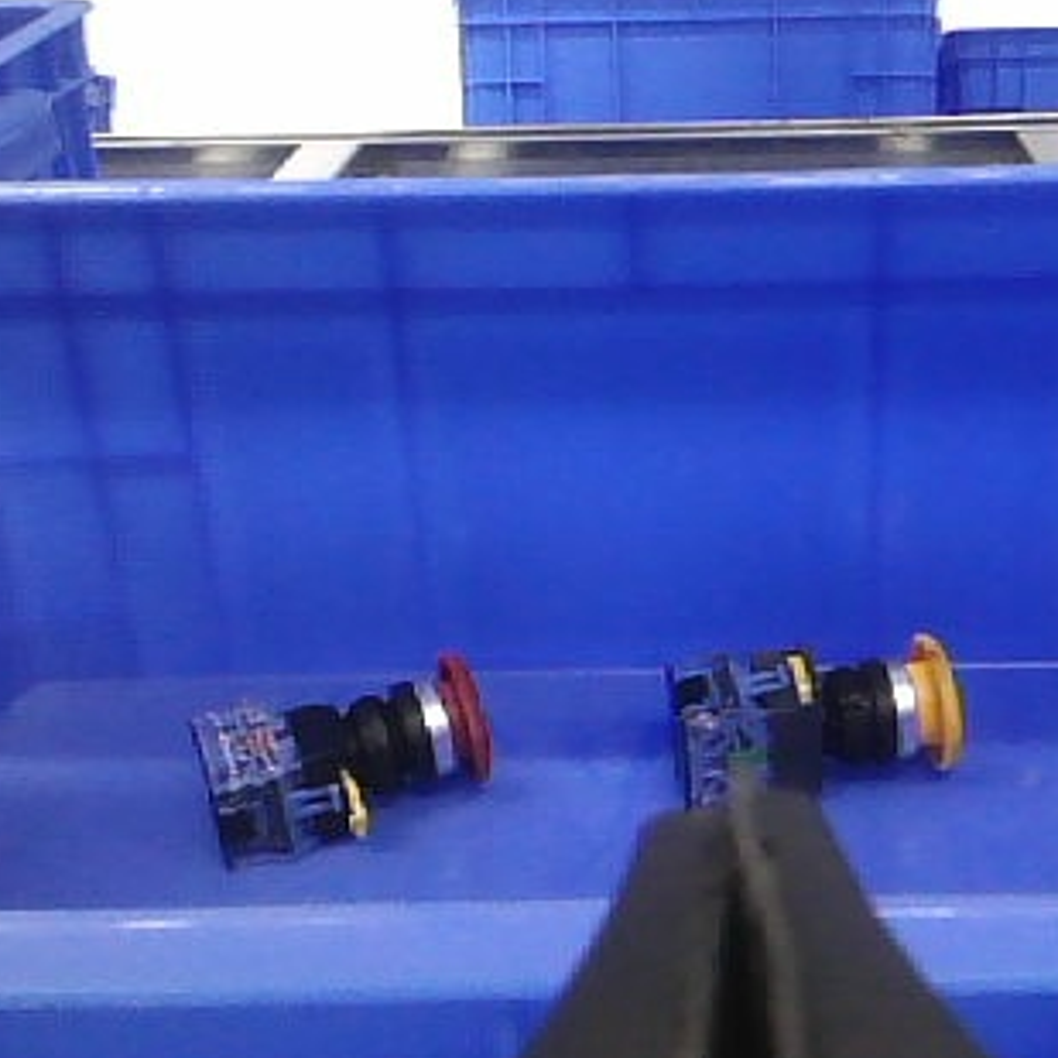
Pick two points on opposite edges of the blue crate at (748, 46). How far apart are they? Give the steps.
Real size ≈ 42.3 cm
Opposite edges: (465, 57), (937, 47)
Size in the image = √((937 − 465)² + (57 − 47)²) = 472 px
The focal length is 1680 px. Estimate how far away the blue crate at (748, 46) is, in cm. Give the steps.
Depth = focal length × real size ÷ size in the image = 1680 × 42.3 ÷ 472 = 150.6 cm
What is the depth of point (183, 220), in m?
0.473
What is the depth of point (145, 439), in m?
0.500
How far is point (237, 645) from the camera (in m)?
0.529
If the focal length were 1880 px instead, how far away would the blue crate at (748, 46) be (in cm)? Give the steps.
Depth = focal length × real size ÷ size in the image = 1880 × 42.3 ÷ 472 = 168.5 cm
